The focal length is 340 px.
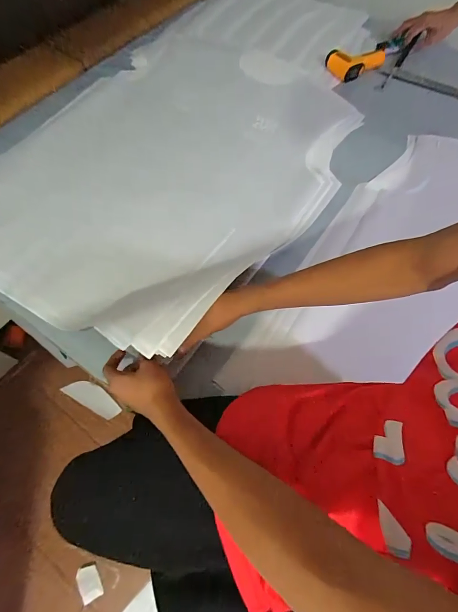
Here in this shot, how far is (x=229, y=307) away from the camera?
47.3 cm

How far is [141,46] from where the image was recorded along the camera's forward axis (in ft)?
2.855

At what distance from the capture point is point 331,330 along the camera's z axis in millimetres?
553

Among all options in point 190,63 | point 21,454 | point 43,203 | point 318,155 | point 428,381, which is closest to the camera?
point 428,381

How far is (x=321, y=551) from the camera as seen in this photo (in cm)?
23.6

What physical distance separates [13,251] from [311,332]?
1.812 feet

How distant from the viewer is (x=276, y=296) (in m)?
0.465

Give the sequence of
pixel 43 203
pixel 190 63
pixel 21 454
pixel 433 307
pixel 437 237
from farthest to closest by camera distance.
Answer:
pixel 21 454 → pixel 190 63 → pixel 43 203 → pixel 433 307 → pixel 437 237

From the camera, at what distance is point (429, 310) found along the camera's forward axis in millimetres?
505

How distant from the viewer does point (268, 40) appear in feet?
2.983

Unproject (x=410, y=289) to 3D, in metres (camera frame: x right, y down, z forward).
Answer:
(0.220, -0.020, 0.409)

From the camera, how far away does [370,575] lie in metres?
0.215

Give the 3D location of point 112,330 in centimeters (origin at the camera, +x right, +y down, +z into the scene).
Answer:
(-15.3, 3.2, 44.3)

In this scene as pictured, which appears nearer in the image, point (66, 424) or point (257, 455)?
point (257, 455)

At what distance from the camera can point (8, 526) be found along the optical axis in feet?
3.565

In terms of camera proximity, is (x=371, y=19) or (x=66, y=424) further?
(x=66, y=424)

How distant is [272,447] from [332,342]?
0.754 ft

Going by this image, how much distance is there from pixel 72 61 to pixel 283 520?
107.6 cm

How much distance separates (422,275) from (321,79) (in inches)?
28.52

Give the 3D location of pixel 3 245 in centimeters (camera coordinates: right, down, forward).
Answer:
(-41.1, -10.9, 61.3)

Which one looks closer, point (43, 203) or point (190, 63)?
point (43, 203)

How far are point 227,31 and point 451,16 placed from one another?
0.567 meters

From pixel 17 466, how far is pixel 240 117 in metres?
1.298
